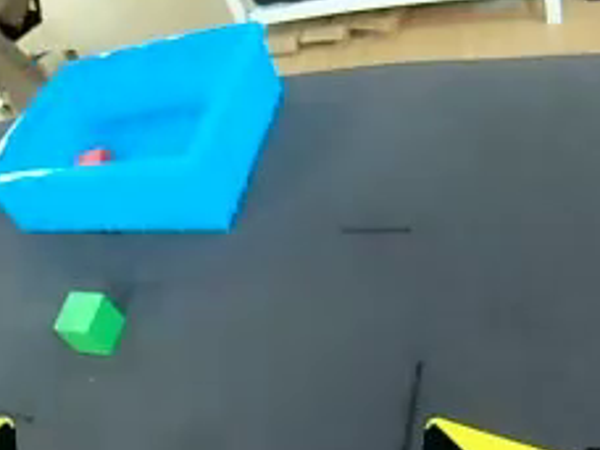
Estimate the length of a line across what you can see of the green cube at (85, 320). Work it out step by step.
Real size: about 4.4 cm
Edge pixels: (62, 308), (120, 338)
Apparent size = sqrt((120 - 62)^2 + (338 - 308)^2) = 65 px
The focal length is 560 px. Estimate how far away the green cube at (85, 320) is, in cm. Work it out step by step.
Distance from the camera = focal length * real size / apparent size = 560 * 4.4 / 65 = 37.9 cm
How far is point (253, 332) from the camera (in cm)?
33.1
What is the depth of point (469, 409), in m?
0.249
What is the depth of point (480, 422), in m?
0.242
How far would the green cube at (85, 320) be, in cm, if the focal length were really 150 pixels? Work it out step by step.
Distance from the camera = focal length * real size / apparent size = 150 * 4.4 / 65 = 10.2 cm
